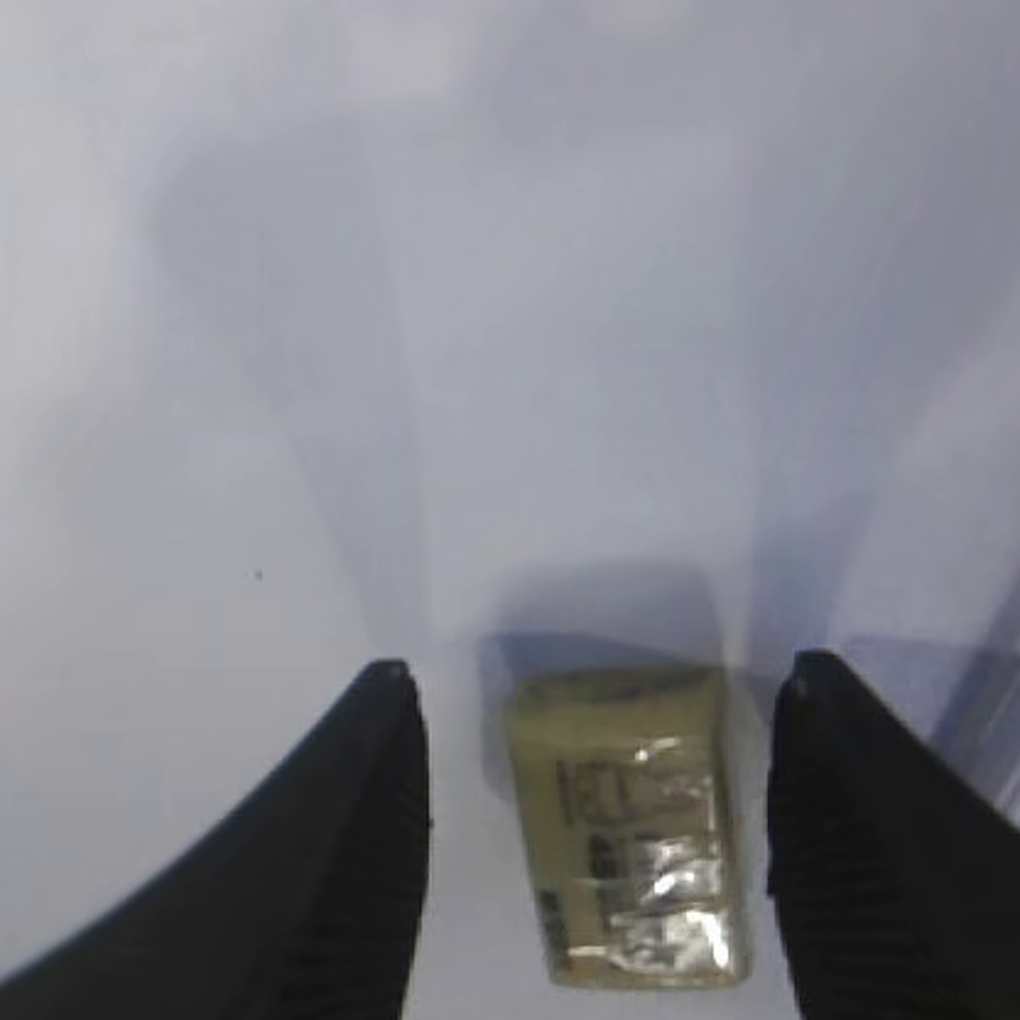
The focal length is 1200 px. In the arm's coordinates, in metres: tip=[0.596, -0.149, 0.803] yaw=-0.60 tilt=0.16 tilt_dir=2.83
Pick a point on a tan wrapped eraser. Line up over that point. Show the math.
Tan wrapped eraser: pixel (631, 822)
Going straight down, the gripper lands at: (595, 664)
Error right in the picture ≈ 0.004 m
Error up in the picture ≈ -0.013 m
Picture right, in the arm's axes = (cos(yaw), sin(yaw)) = (cos(-0.60), sin(-0.60)) = (0.825, -0.565)
Picture up, in the arm's axes = (-sin(yaw), cos(yaw)) = (0.565, 0.825)
Move = error right × picture right + error up × picture up = 0.004 × (0.825, -0.565) + (-0.013) × (0.565, 0.825) = (-0.004, -0.013) m
New position = tip + move = (0.596, -0.149) + (-0.004, -0.013) = (0.592, -0.162) m
Distance to move = √((-0.004)² + (-0.013)²) = 0.014 m
Lined up to begin with (within 0.02 m)? 0.014 < 0.02, so yes
